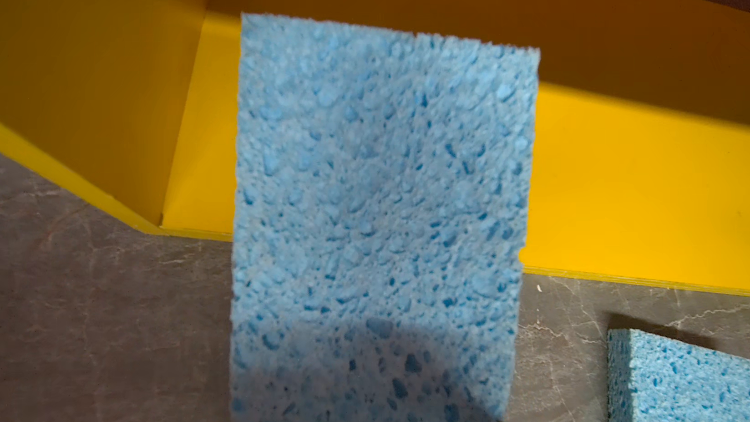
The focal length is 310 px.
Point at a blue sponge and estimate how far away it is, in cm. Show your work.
Pixel: (385, 123)
Edges: (234, 263), (520, 280)
Apparent size = √((520 − 234)² + (280 − 263)²) = 287 px
Physical size ≈ 7.0 cm
Depth = focal length × physical size ÷ apparent size = 310 × 7.0 ÷ 287 = 7.6 cm
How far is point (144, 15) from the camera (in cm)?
10.6
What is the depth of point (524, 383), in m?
0.154
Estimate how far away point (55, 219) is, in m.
0.134
